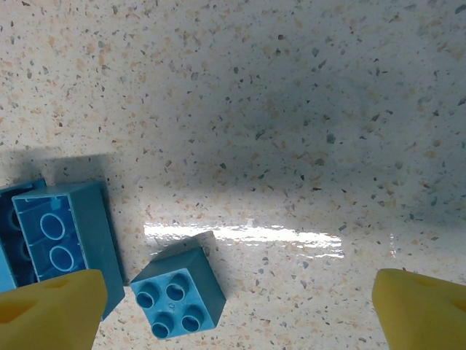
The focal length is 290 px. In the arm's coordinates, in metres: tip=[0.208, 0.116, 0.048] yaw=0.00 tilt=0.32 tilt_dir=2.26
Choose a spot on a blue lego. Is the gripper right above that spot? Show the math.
Blue lego: pixel (180, 297)
Spot straight below the gripper: (255, 235)
Error right in the picture: about -0.030 m
Error up in the picture: about -0.023 m
Picture right, in the arm's axes = (cos(yaw), sin(yaw)) = (cos(0.00), sin(0.00)) = (1.000, 0.000)
Picture up, in the arm's axes = (-sin(yaw), cos(yaw)) = (0.000, 1.000)
Move = error right * picture right + error up * picture up = -0.030 * (1.000, 0.000) + (-0.023) * (0.000, 1.000) = (-0.030, -0.023) m
Target = tip + move = (0.208, 0.116) + (-0.030, -0.023) = (0.178, 0.093) m
Length of the move = sqrt((-0.030)^2 + (-0.023)^2) = 0.038 m
Lined up (within 0.02 m)? 0.038 >= 0.02, so no
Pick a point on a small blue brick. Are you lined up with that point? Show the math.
Small blue brick: pixel (17, 270)
Spot straight below the gripper: (255, 235)
Error right in the picture: about -0.118 m
Error up in the picture: about -0.020 m
Picture right, in the arm's axes = (cos(yaw), sin(yaw)) = (cos(0.00), sin(0.00)) = (1.000, 0.000)
Picture up, in the arm's axes = (-sin(yaw), cos(yaw)) = (0.000, 1.000)
Move = error right * picture right + error up * picture up = -0.118 * (1.000, 0.000) + (-0.020) * (0.000, 1.000) = (-0.118, -0.020) m
Target = tip + move = (0.208, 0.116) + (-0.118, -0.020) = (0.090, 0.096) m
Length of the move = sqrt((-0.118)^2 + (-0.020)^2) = 0.120 m
Lined up (within 0.02 m)? 0.120 >= 0.02, so no
